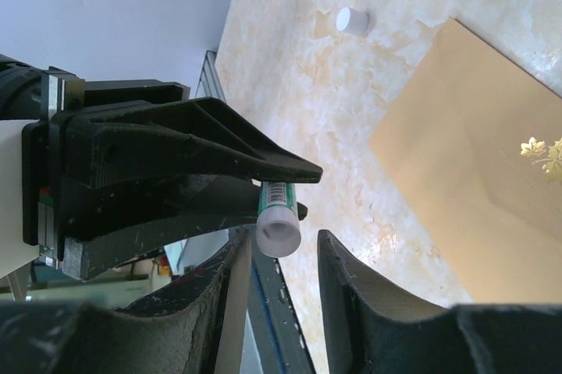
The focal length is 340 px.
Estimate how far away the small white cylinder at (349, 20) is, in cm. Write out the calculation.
Physical size ≈ 2.7 cm
Edge pixels: (337, 17), (367, 26)
Size in pixels = √((367 − 337)² + (26 − 17)²) = 31 px
Depth = focal length × physical size ÷ size in pixels = 340 × 2.7 ÷ 31 = 29.6 cm
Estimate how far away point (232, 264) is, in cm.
10.0
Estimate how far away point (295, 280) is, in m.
0.39
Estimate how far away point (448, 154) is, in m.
0.22
